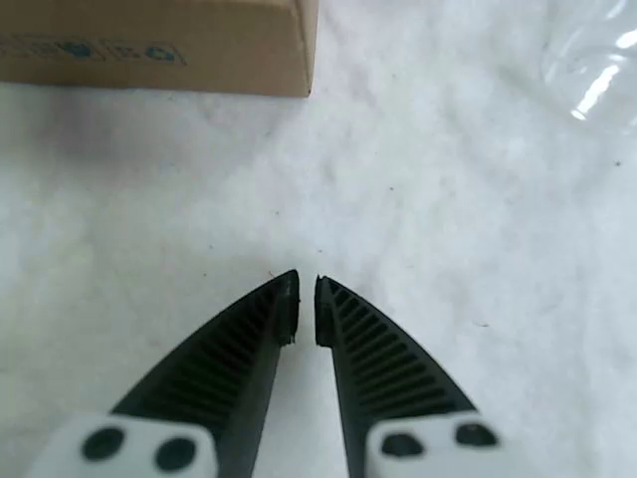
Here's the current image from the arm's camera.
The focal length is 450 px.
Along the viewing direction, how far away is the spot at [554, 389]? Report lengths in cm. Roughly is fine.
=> ~17cm
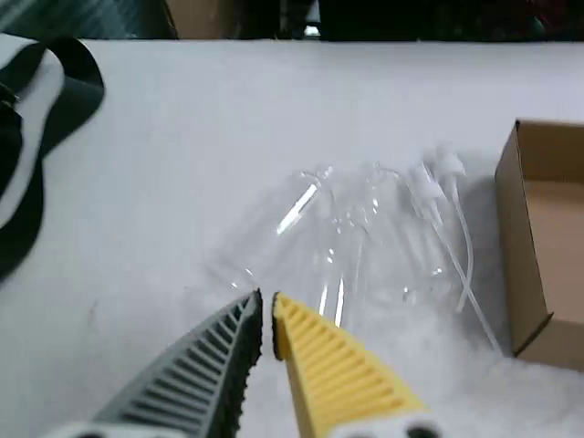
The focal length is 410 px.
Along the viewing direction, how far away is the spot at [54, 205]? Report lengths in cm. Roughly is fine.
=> ~34cm
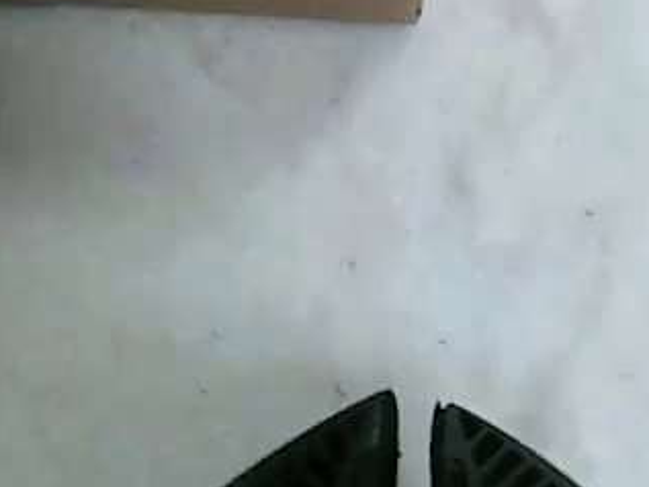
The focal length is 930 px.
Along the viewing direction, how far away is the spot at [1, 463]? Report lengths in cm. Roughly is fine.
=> ~16cm
